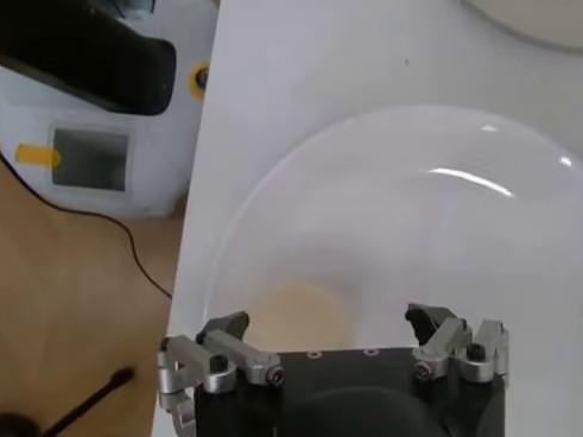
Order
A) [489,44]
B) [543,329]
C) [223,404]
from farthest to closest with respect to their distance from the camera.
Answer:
[489,44], [543,329], [223,404]

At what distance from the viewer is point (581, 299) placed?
270 millimetres

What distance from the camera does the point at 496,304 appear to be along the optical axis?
0.279m

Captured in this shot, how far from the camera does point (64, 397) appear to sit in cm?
101.0

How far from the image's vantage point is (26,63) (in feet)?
2.113

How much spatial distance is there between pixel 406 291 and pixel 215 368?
0.587 feet

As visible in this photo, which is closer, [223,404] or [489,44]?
[223,404]

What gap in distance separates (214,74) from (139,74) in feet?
1.839

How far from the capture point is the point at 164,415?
0.943 ft

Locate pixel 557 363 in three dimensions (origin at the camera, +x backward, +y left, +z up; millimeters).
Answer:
(-271, -193, -106)

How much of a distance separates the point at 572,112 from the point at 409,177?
14.6 cm

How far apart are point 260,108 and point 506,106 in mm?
194

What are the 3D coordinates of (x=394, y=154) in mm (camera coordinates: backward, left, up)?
(-283, -75, 46)

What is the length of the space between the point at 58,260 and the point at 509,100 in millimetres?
1105

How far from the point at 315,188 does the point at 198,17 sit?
75.4 cm

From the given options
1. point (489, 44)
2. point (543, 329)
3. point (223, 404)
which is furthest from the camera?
point (489, 44)

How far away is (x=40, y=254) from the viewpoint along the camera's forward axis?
3.461ft

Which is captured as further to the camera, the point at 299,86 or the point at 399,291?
the point at 299,86

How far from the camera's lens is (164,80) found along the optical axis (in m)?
0.830

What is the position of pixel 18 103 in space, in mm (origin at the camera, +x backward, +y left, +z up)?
(-849, 576, 241)

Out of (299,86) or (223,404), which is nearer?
(223,404)

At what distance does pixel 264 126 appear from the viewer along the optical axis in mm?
309

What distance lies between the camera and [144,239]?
104.3cm
